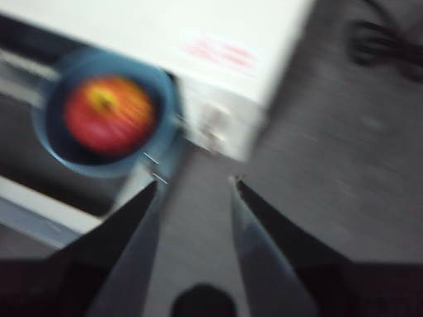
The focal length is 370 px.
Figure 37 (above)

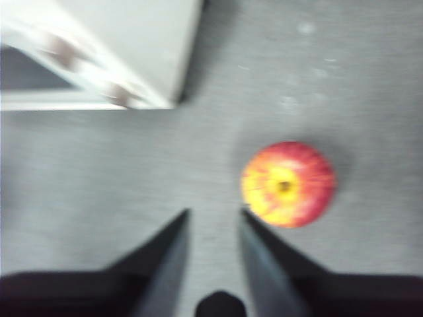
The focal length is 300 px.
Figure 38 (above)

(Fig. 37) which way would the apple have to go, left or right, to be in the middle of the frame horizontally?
right
